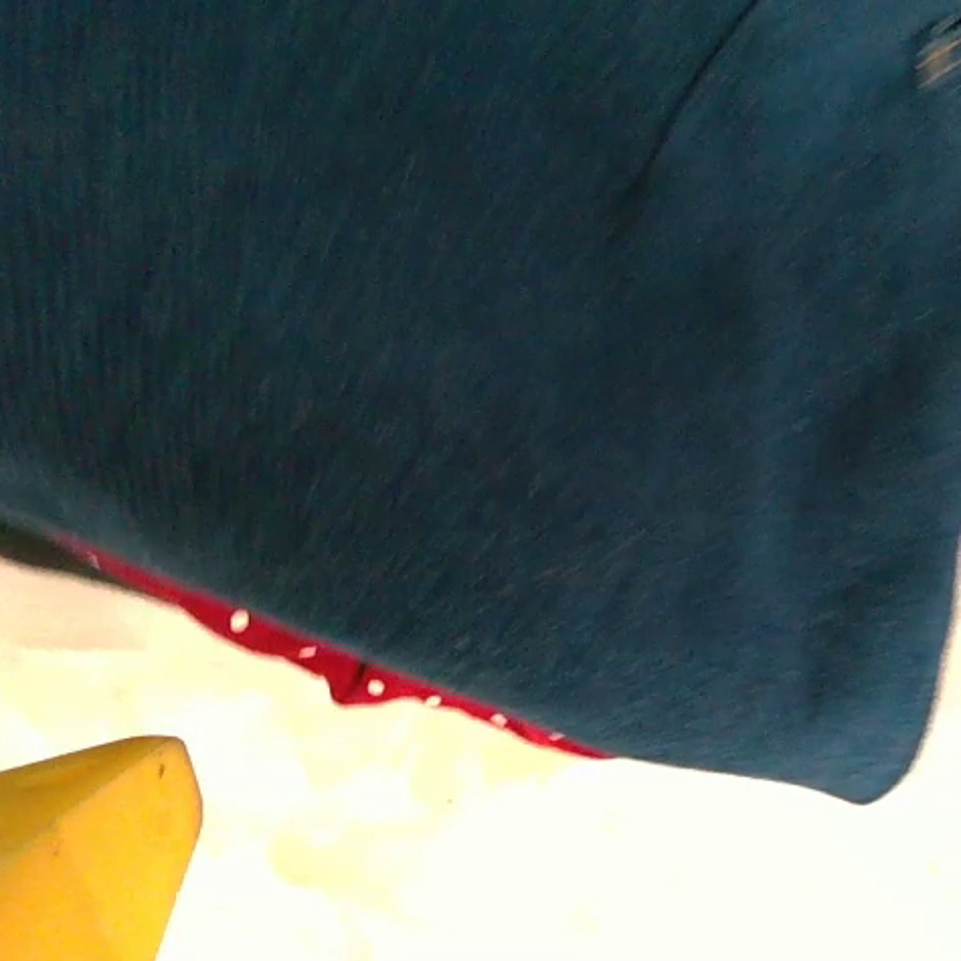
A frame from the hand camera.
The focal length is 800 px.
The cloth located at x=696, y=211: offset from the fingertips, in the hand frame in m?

right by 0.02; up by 0.05; forward by 0.08

